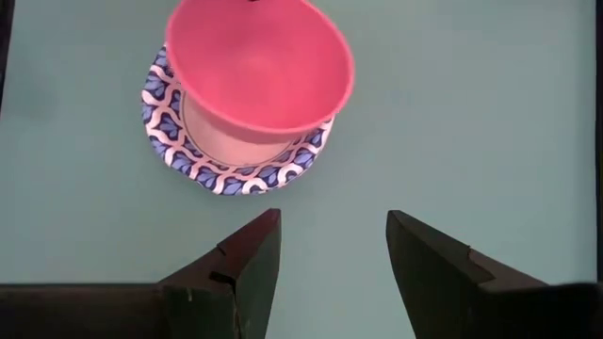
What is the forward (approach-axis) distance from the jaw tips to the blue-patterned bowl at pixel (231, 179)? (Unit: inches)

That'd be 7 inches.

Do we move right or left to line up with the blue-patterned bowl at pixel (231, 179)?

I'm going with left.

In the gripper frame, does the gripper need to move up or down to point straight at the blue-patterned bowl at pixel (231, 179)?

Move down.

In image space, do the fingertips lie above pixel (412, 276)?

Yes.

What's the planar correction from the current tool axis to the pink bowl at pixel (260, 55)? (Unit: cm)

Move 6 centimeters left and 6 centimeters up.

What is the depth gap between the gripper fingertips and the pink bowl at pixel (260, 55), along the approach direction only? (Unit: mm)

Something like 231 millimeters.

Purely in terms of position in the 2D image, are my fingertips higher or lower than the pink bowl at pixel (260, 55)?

In the 2D image, the fingertips appear lower than the pink bowl at pixel (260, 55).

